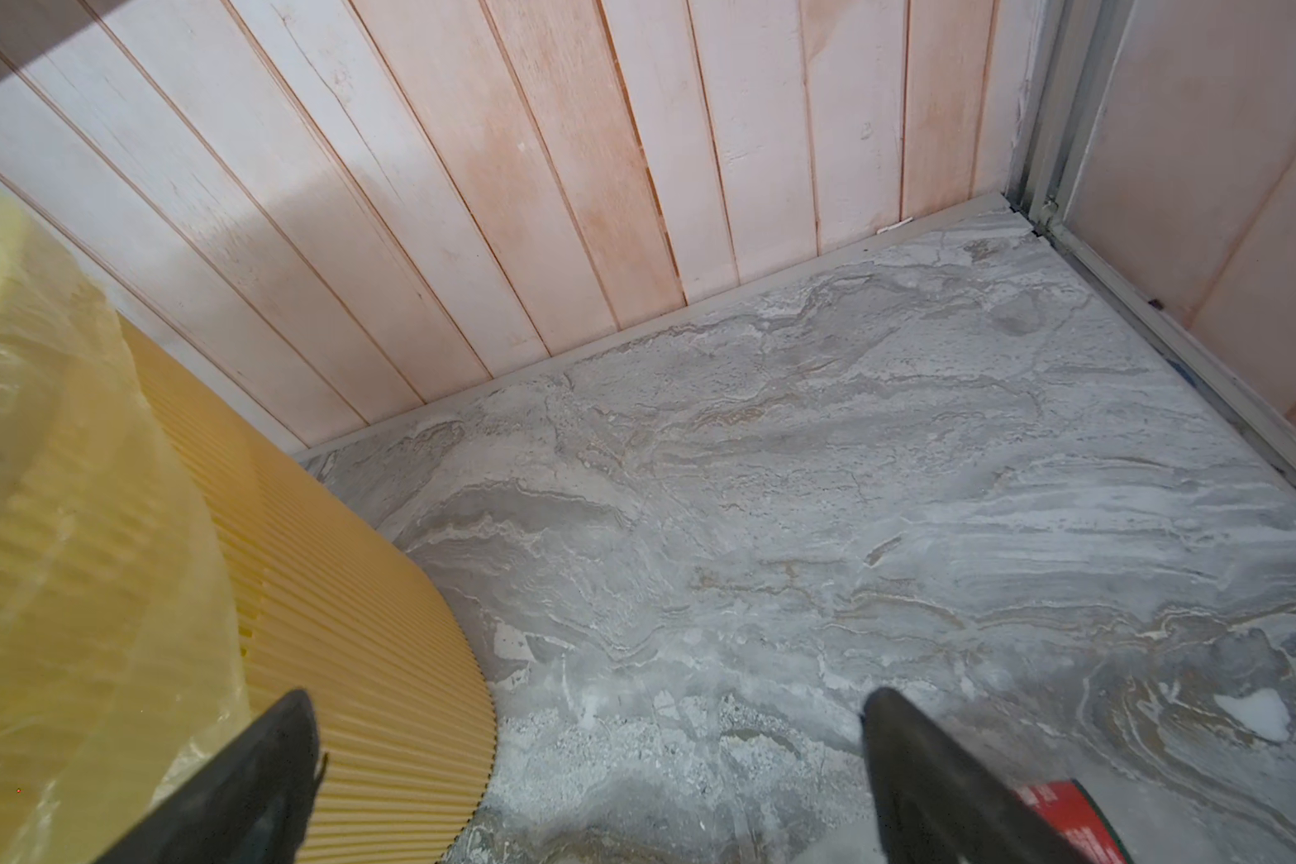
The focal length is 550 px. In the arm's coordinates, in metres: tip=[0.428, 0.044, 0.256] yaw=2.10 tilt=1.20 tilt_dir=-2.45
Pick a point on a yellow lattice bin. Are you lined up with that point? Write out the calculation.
Yellow lattice bin: pixel (39, 684)
Spot straight below the gripper: (785, 843)
Offset right in the picture ≈ -0.135 m
Offset up in the picture ≈ 0.013 m
Picture right, in the arm's axes = (cos(yaw), sin(yaw)) = (cos(2.10), sin(2.10)) = (-0.505, 0.863)
Picture up, in the arm's axes = (-sin(yaw), cos(yaw)) = (-0.863, -0.505)
Move = offset right · picture right + offset up · picture up = -0.135 · (-0.505, 0.863) + 0.013 · (-0.863, -0.505) = (0.057, -0.123) m
Goal = tip + move = (0.428, 0.044) + (0.057, -0.123) = (0.485, -0.079) m
Distance to move = √(0.057² + (-0.123)²) = 0.136 m
Lined up (within 0.02 m)? 0.136 ≥ 0.02, so no
